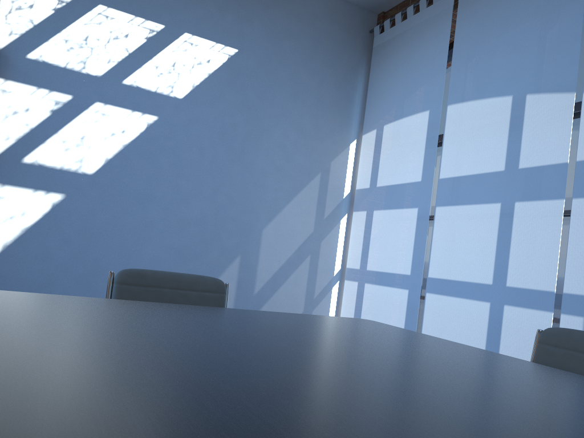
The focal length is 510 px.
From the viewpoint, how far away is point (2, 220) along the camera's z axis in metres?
4.12

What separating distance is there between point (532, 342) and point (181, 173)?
3.29 meters

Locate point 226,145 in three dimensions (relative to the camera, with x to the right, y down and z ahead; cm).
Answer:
(-65, -93, 500)

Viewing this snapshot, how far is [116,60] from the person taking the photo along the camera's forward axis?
14.8ft

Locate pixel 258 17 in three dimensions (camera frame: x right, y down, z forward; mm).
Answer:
(-339, -2253, 5134)

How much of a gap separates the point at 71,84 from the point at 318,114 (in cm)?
246

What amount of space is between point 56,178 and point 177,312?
10.2 feet

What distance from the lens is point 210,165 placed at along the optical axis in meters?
4.92

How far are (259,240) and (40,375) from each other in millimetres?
4407

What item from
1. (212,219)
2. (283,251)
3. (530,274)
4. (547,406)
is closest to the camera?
(547,406)

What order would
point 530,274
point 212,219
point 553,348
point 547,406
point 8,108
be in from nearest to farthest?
point 547,406 → point 553,348 → point 530,274 → point 8,108 → point 212,219

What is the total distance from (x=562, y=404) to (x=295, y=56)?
4.89m

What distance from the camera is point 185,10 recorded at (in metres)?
4.79

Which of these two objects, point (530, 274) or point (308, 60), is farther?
point (308, 60)

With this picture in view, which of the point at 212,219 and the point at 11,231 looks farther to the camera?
the point at 212,219

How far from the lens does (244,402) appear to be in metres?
0.76

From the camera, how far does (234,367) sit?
100 cm

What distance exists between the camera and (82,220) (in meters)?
4.41

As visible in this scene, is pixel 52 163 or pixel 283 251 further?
pixel 283 251

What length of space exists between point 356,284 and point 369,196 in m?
0.94

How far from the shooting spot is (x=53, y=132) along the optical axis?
4.28 m

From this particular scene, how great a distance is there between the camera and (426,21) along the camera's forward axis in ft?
16.1

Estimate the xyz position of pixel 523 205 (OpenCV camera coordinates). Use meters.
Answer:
(1.67, -0.24, 3.64)
